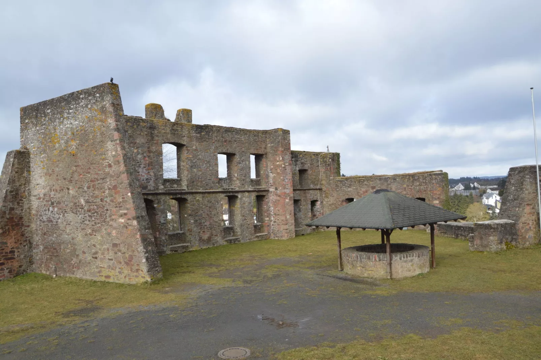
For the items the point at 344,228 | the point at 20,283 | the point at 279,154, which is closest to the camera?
the point at 20,283

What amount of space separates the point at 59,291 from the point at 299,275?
23.2 feet

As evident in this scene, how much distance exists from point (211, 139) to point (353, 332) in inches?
564

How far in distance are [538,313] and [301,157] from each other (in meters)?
17.9

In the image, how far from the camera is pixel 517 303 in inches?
315

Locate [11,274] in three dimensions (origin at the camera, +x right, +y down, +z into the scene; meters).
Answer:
(-8.63, 3.14, 12.60)

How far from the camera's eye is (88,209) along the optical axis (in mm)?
11781

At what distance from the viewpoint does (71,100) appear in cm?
1231

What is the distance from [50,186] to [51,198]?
40 centimetres

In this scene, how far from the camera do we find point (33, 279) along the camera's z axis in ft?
40.7

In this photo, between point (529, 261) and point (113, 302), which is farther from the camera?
point (529, 261)

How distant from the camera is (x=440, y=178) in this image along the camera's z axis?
21.4 m

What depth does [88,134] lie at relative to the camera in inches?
469

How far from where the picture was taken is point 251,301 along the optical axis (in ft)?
29.9

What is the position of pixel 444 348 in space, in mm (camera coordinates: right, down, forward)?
(2697, 2603, 5848)

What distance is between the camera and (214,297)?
9.66 metres

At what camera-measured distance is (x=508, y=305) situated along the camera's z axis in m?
7.86

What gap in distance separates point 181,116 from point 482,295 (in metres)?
15.5

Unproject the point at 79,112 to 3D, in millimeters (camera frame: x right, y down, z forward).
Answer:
(-6109, -2152, 12102)

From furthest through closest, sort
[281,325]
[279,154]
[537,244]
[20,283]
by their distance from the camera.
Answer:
[279,154] > [537,244] > [20,283] > [281,325]

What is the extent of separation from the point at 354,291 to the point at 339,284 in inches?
31.5

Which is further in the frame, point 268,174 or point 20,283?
point 268,174

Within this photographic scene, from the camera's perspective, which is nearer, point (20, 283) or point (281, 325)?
point (281, 325)
